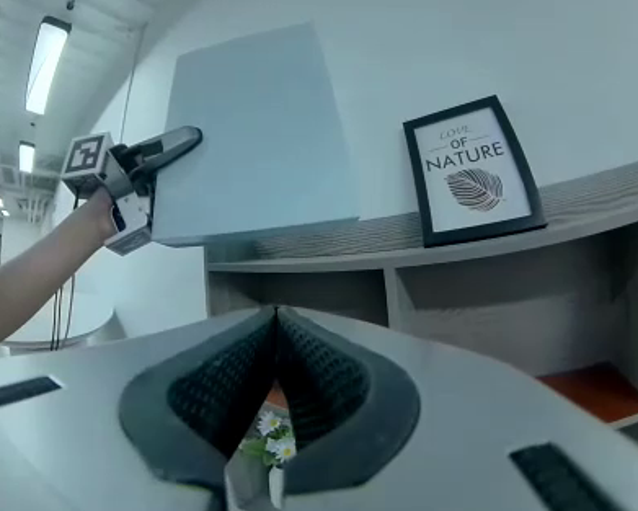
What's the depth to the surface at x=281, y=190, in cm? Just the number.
25.3

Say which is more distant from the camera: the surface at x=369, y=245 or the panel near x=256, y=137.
surface at x=369, y=245

